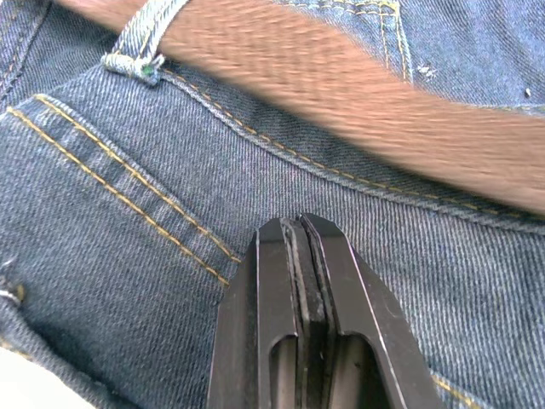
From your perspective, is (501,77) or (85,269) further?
(501,77)

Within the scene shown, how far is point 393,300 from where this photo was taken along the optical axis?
0.065 metres

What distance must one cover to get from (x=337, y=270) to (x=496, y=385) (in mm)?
55

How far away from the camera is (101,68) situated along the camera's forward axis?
0.328ft

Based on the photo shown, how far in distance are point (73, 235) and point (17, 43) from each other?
7.9 centimetres

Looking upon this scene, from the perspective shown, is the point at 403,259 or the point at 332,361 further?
the point at 403,259

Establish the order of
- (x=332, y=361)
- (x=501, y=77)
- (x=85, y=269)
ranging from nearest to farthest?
(x=332, y=361) < (x=85, y=269) < (x=501, y=77)

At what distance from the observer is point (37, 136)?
0.292ft

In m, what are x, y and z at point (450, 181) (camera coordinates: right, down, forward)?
(0.050, -0.005, 0.091)

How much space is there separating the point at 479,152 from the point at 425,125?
0.054ft

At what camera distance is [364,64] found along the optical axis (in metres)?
0.104

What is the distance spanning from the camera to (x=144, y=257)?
0.089 meters

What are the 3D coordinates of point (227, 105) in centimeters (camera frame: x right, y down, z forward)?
(-1.3, -2.9, 10.4)

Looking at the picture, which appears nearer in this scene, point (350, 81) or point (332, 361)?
point (332, 361)

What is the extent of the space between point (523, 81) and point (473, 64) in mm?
17

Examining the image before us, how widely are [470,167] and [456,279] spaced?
0.031m

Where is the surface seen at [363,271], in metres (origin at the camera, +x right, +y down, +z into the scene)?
(0.019, 0.015, 0.069)

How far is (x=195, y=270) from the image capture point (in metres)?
0.092

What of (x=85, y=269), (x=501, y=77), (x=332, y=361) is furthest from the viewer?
(x=501, y=77)

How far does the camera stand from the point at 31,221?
8.4cm

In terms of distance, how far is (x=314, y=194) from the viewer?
10.2 cm

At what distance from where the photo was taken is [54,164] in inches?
3.49

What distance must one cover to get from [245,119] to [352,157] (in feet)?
0.115
